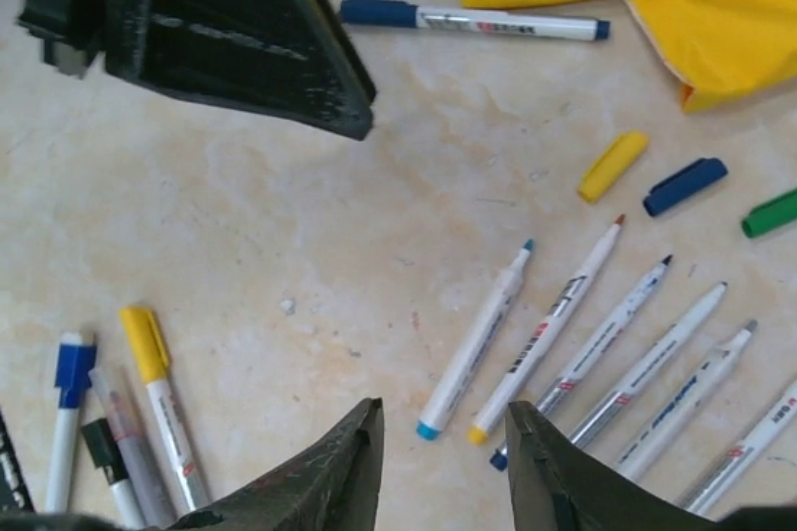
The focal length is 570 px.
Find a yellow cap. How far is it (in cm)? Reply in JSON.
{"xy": [139, 321], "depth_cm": 28.8}
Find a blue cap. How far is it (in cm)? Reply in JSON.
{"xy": [703, 172], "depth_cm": 27.6}
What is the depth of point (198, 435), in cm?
29.1
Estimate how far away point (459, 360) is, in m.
0.279
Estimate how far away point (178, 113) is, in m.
0.306
